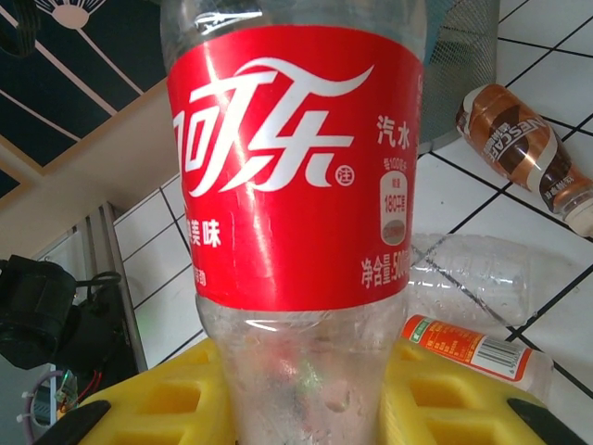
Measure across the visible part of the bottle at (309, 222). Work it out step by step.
True size ~ 4.4 cm
Endpoints: (188, 222), (410, 222)
Apparent size = 410 - 188 = 222 px
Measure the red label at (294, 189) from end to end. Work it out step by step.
True size ~ 4.7 cm
Endpoints: (294, 26), (294, 310)
Apparent size = 310 - 26 = 284 px
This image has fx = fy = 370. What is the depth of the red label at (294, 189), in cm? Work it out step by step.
Distance = focal length * true size / apparent size = 370 * 4.7 / 284 = 6.1 cm
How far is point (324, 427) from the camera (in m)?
0.06
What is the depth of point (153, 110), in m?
0.62
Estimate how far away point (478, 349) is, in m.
0.23
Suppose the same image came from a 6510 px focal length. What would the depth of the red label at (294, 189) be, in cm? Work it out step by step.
Distance = focal length * true size / apparent size = 6510 * 4.7 / 284 = 107.7 cm
